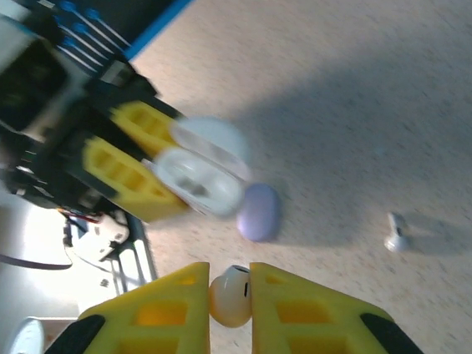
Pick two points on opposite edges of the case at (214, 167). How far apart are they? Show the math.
Real size ≈ 4.1 cm
Endpoints: (173, 148), (246, 182)
Size in the image = √((246 - 173)² + (182 - 148)²) = 81 px
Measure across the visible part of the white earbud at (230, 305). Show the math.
Real size ≈ 1.6 cm
Endpoints: (229, 266), (231, 327)
Size in the image = √((231 - 229)² + (327 - 266)²) = 61 px
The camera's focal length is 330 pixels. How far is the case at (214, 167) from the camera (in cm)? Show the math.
Depth = focal length × real size / size in the image = 330 × 4.1 / 81 = 16.7 cm
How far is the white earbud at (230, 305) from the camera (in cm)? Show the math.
Depth = focal length × real size / size in the image = 330 × 1.6 / 61 = 8.7 cm
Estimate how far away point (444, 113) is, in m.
0.290
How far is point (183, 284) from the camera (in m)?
0.077
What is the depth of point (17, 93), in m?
0.150
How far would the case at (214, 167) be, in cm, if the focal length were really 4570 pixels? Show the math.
Depth = focal length × real size / size in the image = 4570 × 4.1 / 81 = 231.3 cm
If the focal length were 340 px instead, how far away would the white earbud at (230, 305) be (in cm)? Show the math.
Depth = focal length × real size / size in the image = 340 × 1.6 / 61 = 8.9 cm
